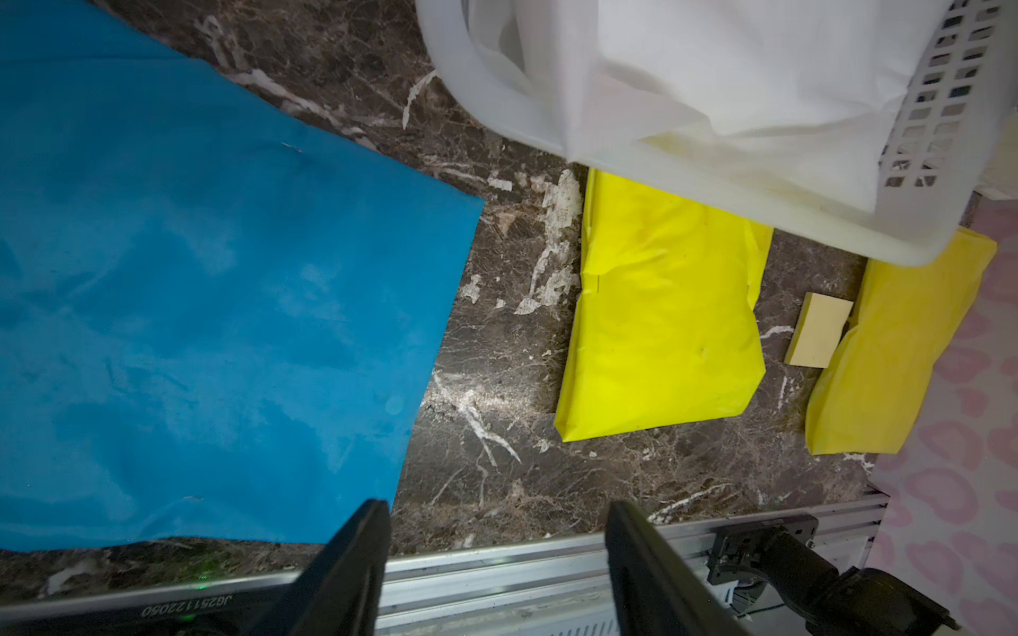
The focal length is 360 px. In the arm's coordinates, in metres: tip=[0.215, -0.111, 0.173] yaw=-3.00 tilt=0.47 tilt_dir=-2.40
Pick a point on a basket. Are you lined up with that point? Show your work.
Basket: at (906, 221)
Spot straight below the gripper: (411, 357)
Gap right in the picture ≈ 0.318 m
Gap up in the picture ≈ 0.078 m
Picture right, in the arm's axes = (cos(yaw), sin(yaw)) = (cos(-3.00), sin(-3.00)) = (-0.990, -0.141)
Picture up, in the arm's axes = (-sin(yaw), cos(yaw)) = (0.141, -0.990)
Move = gap right × picture right + gap up × picture up = 0.318 × (-0.990, -0.141) + 0.078 × (0.141, -0.990) = (-0.304, -0.122) m
New position = tip + move = (0.215, -0.111) + (-0.304, -0.122) = (-0.089, -0.233) m
Distance to move = √((-0.304)² + (-0.122)²) = 0.328 m
Lined up (within 0.02 m)? 0.328 ≥ 0.02, so no
